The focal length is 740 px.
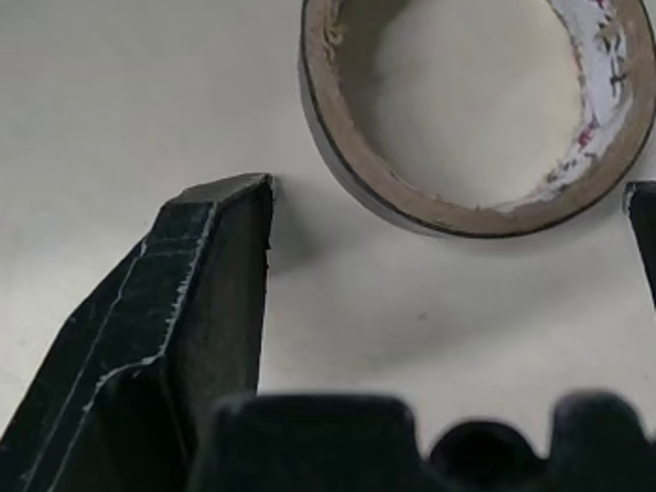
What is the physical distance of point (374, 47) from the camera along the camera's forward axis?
0.112 m

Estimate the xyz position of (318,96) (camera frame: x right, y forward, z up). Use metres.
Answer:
(-0.001, 0.096, 0.019)

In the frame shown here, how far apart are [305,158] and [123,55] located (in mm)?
31

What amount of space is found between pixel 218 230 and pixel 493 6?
6.1cm

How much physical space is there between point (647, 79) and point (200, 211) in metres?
0.064

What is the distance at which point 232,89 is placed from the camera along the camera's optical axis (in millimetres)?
111

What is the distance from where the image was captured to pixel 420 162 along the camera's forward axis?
0.366 feet

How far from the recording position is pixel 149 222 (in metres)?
0.110

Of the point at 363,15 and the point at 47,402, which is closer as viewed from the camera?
the point at 47,402

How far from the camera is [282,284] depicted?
0.359 feet

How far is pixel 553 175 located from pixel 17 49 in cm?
8.1

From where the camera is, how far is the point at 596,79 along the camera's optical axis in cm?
10.9

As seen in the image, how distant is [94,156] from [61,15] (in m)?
0.022

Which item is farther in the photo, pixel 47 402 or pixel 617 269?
pixel 617 269

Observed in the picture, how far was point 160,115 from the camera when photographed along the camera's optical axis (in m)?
0.111

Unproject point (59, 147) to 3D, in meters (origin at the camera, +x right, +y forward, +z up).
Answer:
(-0.039, 0.111, 0.015)

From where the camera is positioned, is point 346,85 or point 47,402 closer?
point 47,402

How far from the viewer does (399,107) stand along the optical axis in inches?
4.41

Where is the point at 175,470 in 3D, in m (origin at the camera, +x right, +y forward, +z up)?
(-0.013, 0.070, -0.020)

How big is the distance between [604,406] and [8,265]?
8.5 centimetres

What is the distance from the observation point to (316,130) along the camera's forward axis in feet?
0.332
